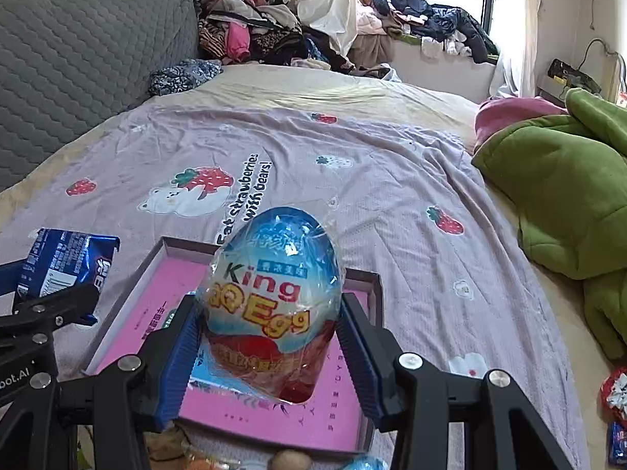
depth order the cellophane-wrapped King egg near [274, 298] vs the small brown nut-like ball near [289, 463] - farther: the small brown nut-like ball
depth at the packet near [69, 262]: 16.1 cm
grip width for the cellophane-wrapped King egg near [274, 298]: 4.7 cm
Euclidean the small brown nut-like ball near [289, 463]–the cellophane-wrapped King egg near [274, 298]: 21.6 cm
